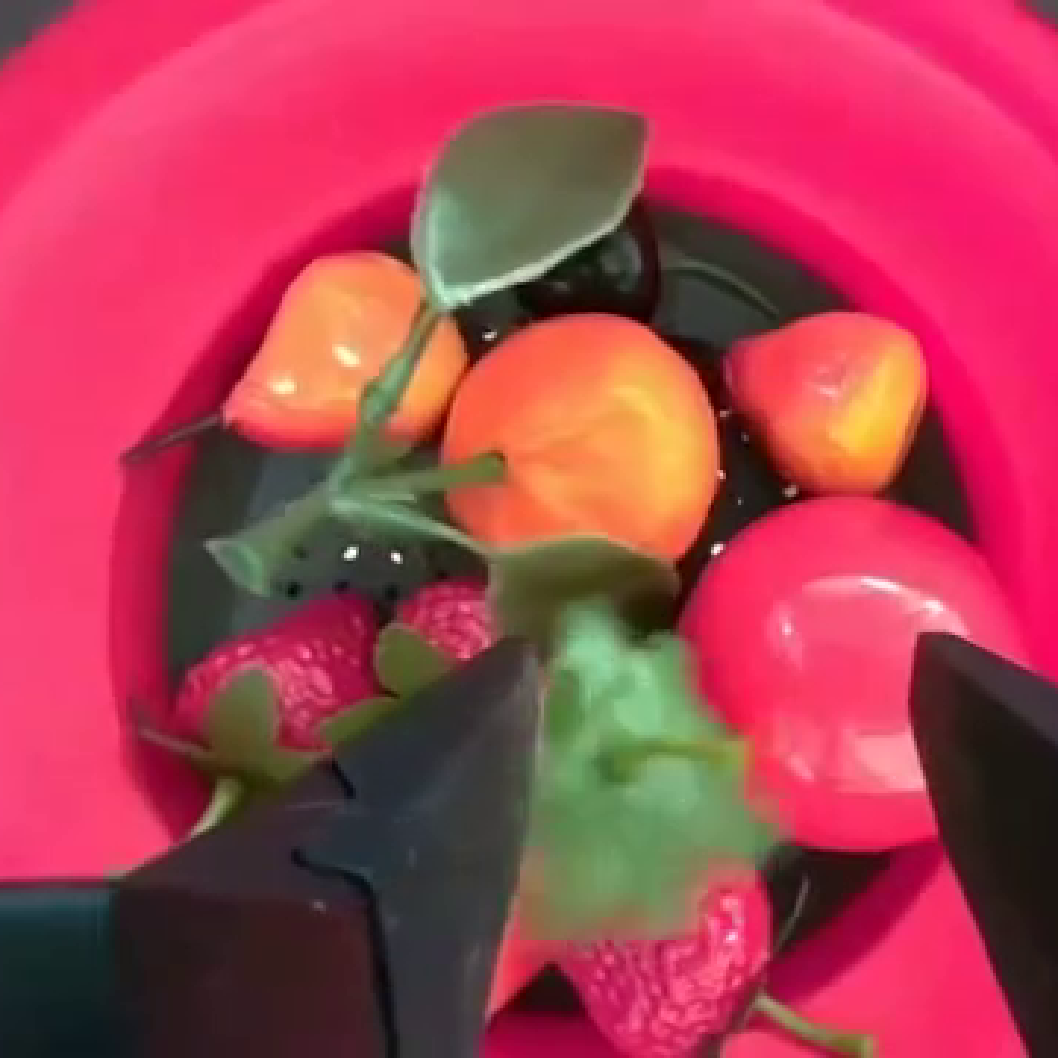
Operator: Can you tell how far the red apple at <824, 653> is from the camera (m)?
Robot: 0.136
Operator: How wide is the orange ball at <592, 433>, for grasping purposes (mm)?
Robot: 39
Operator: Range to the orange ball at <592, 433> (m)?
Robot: 0.132
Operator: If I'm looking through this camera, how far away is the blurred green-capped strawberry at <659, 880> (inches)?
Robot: 5.1
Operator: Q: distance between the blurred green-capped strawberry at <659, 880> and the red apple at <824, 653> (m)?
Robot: 0.038
